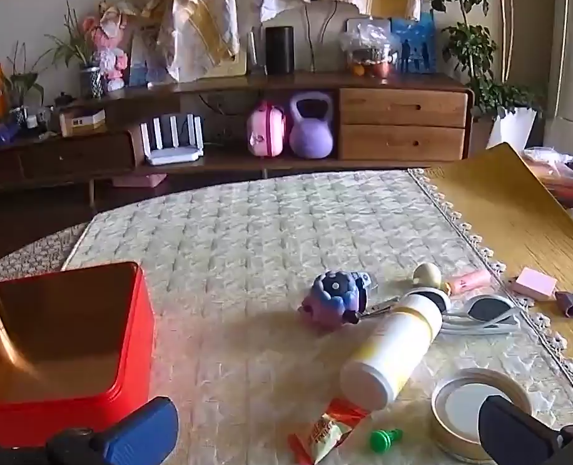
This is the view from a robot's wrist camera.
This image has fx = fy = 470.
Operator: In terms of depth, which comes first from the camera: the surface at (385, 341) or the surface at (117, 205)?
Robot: The surface at (385, 341)
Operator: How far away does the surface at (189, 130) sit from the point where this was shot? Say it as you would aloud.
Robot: One thousand nine hundred eighty-one millimetres
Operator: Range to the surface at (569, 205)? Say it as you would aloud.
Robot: Six hundred fifty-six millimetres
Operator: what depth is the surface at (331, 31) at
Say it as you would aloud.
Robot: One thousand nine hundred twenty-four millimetres
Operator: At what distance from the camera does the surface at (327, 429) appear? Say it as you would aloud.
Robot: Two hundred ninety-one millimetres
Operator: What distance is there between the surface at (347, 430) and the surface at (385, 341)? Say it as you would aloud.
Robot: Seventy-two millimetres
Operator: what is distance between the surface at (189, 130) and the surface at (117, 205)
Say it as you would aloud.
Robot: Four hundred forty-eight millimetres
